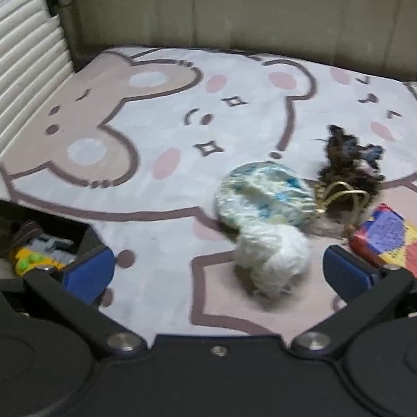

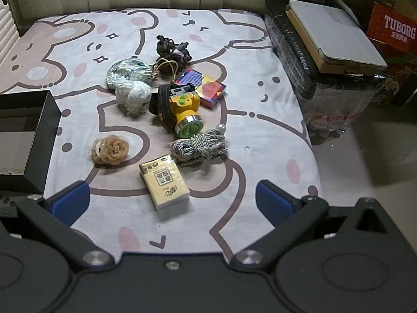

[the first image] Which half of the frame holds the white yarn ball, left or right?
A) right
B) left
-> A
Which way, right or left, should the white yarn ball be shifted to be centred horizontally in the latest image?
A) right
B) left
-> A
